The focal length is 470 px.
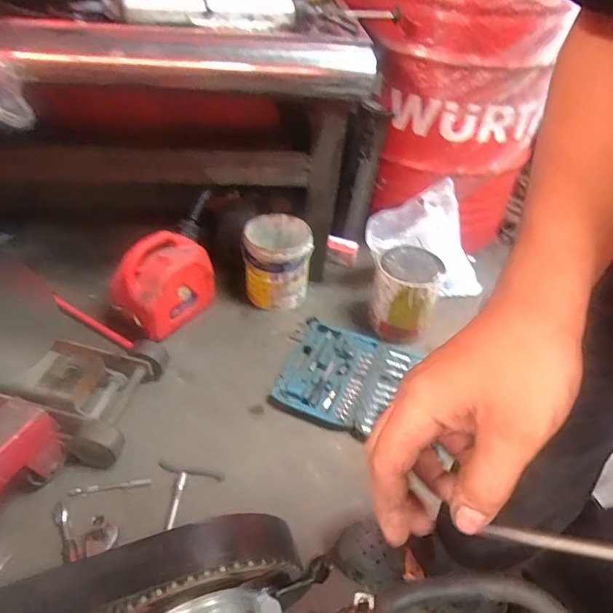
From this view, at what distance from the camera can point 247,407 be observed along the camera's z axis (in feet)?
3.581

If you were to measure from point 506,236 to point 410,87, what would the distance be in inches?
26.34

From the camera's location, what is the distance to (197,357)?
117.1 cm

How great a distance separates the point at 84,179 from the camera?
1.165 meters

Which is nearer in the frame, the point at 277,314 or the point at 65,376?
the point at 65,376

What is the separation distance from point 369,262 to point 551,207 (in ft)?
4.136

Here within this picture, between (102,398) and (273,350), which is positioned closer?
(102,398)

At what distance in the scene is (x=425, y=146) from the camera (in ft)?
4.440

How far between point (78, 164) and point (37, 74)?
21.8cm

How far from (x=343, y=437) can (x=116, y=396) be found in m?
0.503

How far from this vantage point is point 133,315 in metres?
1.104

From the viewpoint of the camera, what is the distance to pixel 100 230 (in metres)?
1.421

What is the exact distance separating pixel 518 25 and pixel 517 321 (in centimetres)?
124.4

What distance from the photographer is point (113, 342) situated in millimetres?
1170

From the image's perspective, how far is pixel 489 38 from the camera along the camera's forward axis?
1176 mm

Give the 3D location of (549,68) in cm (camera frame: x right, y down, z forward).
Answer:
(64.0, -62.7, 125.0)

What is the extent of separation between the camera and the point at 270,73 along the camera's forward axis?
3.087 ft

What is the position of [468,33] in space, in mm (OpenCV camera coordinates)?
(398, -671, 1166)

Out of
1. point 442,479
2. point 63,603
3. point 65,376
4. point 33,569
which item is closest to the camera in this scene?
point 63,603

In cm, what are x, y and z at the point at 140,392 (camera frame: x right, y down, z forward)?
(-36.2, 18.9, 103.7)

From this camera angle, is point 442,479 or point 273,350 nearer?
point 442,479

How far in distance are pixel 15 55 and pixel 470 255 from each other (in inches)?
52.61

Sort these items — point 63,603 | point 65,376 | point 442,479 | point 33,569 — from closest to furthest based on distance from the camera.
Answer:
point 63,603
point 442,479
point 33,569
point 65,376
